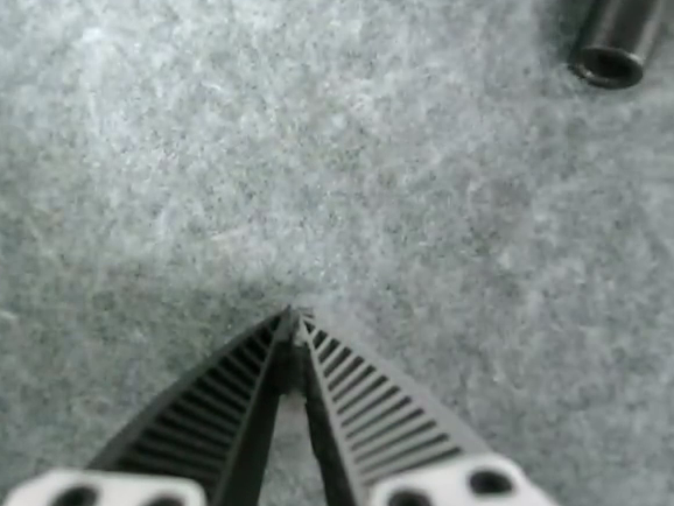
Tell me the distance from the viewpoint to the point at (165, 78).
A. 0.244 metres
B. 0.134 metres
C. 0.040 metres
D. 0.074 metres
B
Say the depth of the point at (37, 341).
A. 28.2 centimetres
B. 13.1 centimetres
B
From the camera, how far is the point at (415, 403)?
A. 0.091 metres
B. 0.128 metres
A
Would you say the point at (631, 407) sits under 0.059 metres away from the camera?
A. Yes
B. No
B
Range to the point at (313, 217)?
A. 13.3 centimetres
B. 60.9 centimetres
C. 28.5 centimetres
A
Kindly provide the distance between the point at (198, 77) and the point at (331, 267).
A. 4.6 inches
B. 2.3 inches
B
